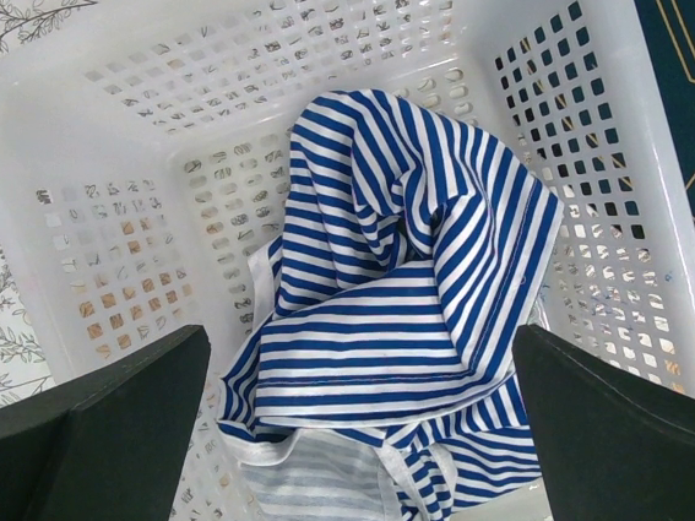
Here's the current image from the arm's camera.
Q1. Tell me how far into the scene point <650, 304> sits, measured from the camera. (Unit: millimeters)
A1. The camera is 219 mm from point <650, 304>.

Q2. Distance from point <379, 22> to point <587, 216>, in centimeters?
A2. I get 13.5 cm.

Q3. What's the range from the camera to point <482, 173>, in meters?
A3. 0.266 m or so.

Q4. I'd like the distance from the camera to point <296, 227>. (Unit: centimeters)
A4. About 29.2 cm.

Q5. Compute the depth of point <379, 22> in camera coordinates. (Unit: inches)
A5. Roughly 9.7 in from the viewpoint.

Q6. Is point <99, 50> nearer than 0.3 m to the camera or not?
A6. yes

